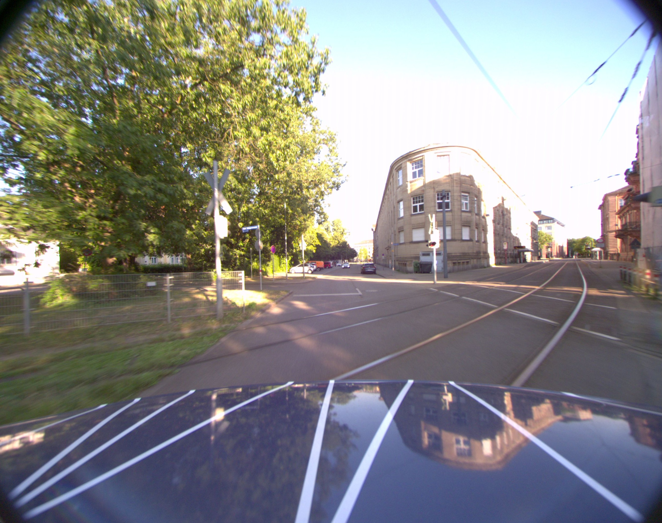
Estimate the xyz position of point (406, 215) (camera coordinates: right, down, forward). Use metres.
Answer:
(10.02, -6.62, 31.44)

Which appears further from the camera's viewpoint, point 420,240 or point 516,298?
point 420,240

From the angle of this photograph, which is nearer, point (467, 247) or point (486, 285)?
point (486, 285)

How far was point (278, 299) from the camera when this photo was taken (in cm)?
1031

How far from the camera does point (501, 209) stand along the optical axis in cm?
4147

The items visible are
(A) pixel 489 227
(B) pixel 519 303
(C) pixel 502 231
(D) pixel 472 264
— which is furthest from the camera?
(C) pixel 502 231

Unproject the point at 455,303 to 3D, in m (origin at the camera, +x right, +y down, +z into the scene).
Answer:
(4.64, 1.48, 8.76)

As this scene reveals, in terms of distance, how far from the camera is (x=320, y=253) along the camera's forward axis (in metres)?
64.9

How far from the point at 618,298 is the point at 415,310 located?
28.1ft

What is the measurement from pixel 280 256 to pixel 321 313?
28199 millimetres

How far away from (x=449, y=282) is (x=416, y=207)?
20.5 metres

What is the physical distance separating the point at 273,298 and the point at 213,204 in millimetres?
5338

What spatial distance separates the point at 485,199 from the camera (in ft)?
112

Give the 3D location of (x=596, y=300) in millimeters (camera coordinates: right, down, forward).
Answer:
(9864, 1354, 8679)

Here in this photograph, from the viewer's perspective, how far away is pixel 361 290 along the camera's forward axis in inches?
521

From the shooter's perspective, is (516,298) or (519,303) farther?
(516,298)

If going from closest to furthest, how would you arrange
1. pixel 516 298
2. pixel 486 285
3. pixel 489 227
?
pixel 516 298 < pixel 486 285 < pixel 489 227

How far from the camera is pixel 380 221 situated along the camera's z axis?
7328 centimetres

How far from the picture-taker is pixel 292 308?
863cm

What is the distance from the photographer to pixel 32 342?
5.06 m

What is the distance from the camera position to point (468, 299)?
9.50 m

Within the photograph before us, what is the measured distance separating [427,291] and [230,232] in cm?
1943

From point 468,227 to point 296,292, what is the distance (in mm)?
26240
